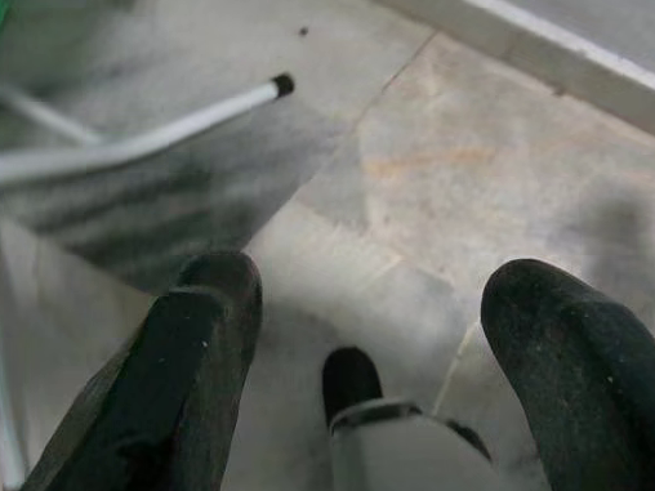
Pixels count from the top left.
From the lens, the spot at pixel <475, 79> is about 0.674 m away.
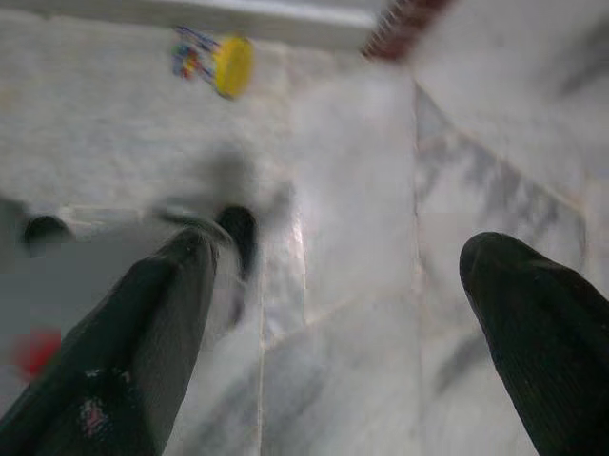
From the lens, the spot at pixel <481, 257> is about 0.093 m away.
